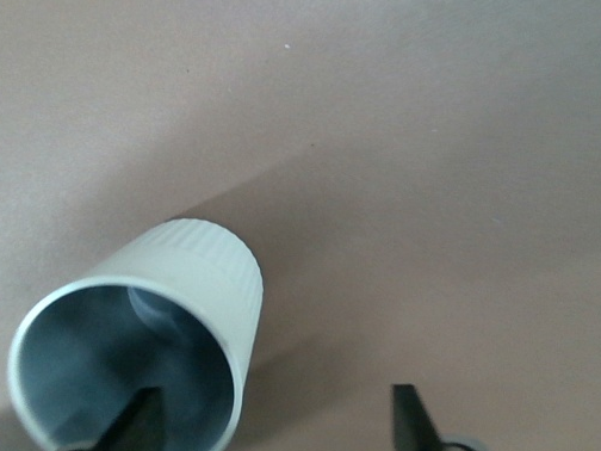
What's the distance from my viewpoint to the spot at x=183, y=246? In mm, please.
184

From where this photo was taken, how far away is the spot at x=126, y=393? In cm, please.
19

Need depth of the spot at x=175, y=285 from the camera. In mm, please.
146

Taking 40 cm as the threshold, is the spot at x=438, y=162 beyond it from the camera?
no

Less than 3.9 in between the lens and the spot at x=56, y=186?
no

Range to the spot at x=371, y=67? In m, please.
0.22

